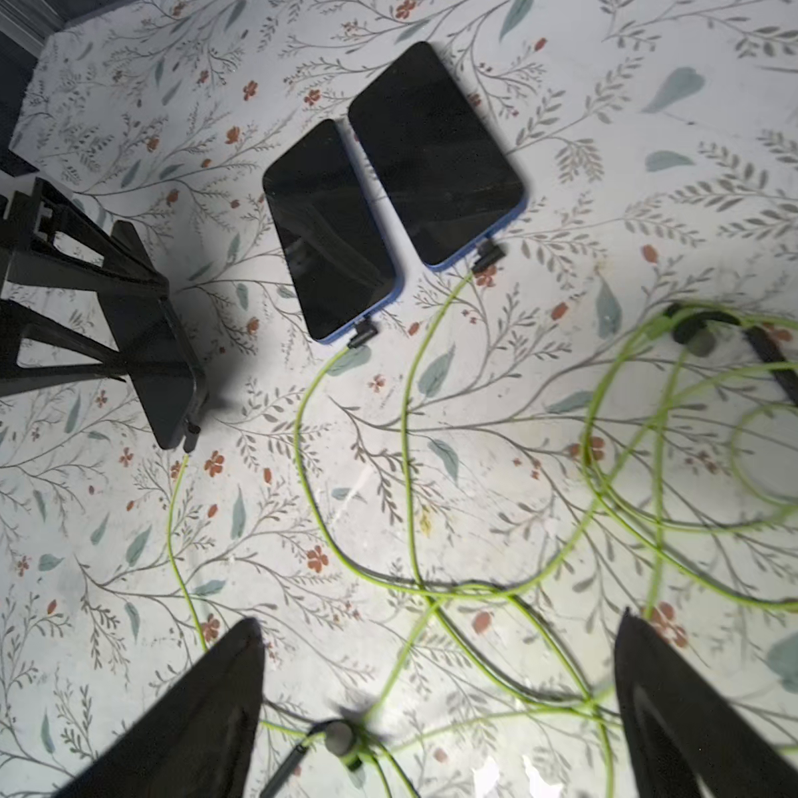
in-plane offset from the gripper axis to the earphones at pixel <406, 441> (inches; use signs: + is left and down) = [1.0, 1.9]
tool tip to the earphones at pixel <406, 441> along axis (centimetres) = 15.3
